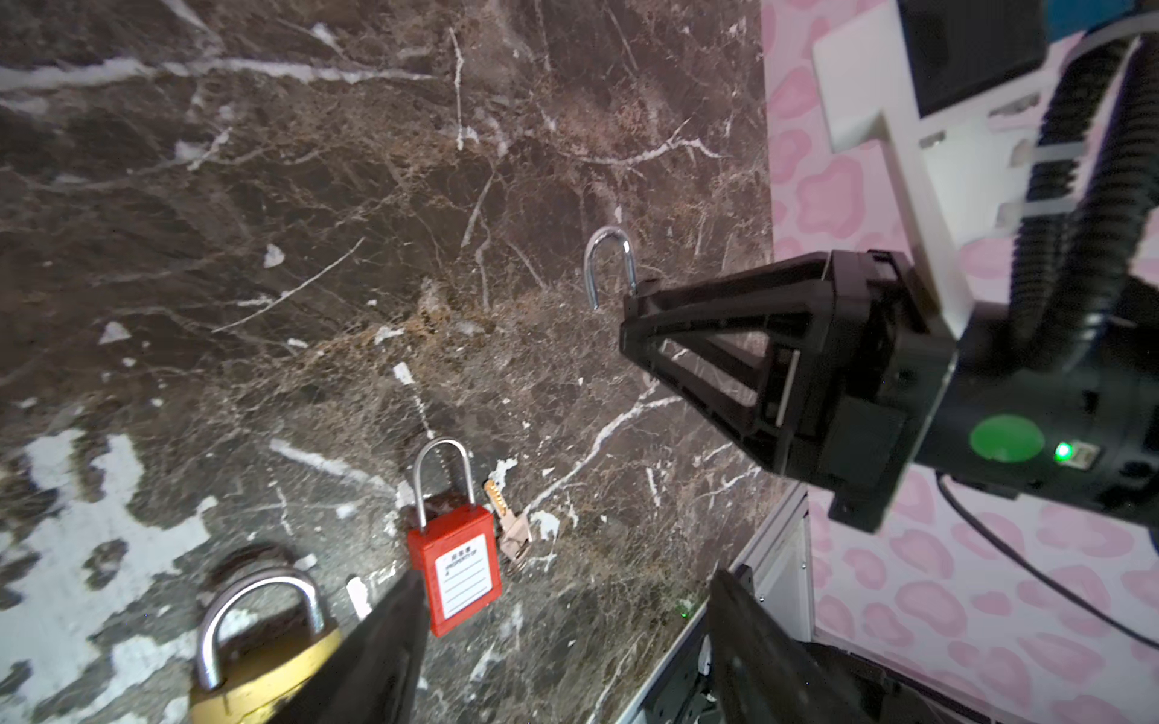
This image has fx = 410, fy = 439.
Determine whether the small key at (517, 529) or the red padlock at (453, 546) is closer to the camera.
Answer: red padlock
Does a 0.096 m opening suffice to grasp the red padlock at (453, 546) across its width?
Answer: yes
